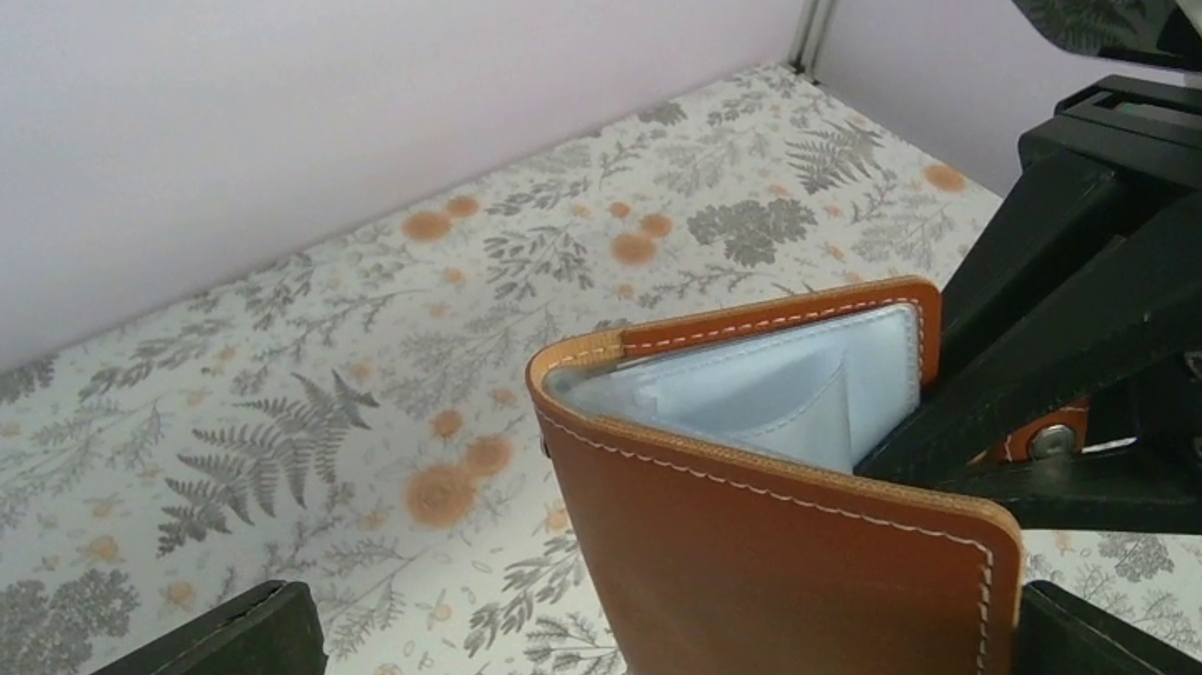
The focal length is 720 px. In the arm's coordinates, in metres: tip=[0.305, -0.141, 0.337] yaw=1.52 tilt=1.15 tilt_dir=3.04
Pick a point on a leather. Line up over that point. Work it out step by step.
Leather: at (806, 585)
Where the gripper would land: below the picture
Offset right in the picture ~ 0.020 m
Offset up in the picture ~ 0.004 m
Picture right, in the arm's axes = (cos(yaw), sin(yaw)) = (cos(1.52), sin(1.52)) = (0.051, 0.999)
Picture up, in the arm's axes = (-sin(yaw), cos(yaw)) = (-0.999, 0.051)
Move = offset right * picture right + offset up * picture up = 0.020 * (0.051, 0.999) + 0.004 * (-0.999, 0.051) = (-0.003, 0.020) m
Target = tip + move = (0.305, -0.141) + (-0.003, 0.020) = (0.302, -0.121) m
Length of the move = sqrt((-0.003)**2 + 0.020**2) = 0.02022 m
Already lined up (within 0.02 m)? 0.02022 >= 0.02, so no
